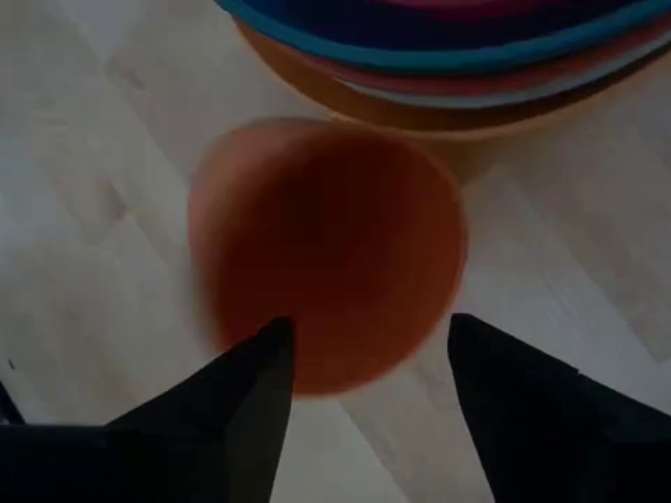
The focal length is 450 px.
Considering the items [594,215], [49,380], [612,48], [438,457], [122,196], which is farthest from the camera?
[49,380]

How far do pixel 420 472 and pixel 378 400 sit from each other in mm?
41

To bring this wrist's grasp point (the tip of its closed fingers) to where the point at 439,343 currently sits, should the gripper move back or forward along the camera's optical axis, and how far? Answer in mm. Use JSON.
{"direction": "forward", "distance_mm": 101}

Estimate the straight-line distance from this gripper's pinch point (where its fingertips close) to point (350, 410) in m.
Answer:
0.140

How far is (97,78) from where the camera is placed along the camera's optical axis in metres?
0.261

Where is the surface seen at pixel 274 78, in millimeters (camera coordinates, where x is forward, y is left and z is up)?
(219, 29, 83)

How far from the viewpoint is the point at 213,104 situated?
235 mm

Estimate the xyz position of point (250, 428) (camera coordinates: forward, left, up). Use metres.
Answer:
(0.067, 0.012, -0.026)

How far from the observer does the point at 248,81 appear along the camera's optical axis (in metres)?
0.225

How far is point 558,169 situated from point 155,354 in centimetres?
24.2

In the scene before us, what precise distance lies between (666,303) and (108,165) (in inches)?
11.31

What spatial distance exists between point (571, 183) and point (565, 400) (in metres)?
0.139

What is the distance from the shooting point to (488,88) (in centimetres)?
10.9

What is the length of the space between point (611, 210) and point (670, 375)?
0.069 metres

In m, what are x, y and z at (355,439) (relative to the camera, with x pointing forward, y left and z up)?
(0.236, -0.010, -0.098)

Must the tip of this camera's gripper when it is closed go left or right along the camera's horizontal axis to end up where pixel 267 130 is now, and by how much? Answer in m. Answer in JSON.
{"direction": "left", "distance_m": 0.042}

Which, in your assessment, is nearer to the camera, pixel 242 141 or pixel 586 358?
pixel 586 358

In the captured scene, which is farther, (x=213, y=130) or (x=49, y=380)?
(x=49, y=380)

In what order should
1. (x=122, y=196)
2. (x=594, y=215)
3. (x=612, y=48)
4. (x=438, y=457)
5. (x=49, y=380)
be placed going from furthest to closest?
(x=49, y=380)
(x=122, y=196)
(x=438, y=457)
(x=594, y=215)
(x=612, y=48)

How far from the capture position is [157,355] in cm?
27.8

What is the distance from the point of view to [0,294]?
0.325 metres

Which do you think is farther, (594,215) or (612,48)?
(594,215)

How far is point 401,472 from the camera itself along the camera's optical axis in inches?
9.01

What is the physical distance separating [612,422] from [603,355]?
14.8 cm

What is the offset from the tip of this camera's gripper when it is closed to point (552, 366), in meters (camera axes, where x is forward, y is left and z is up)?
(-0.032, -0.028, 0.000)

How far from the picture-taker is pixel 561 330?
191 mm

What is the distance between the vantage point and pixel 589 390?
69mm
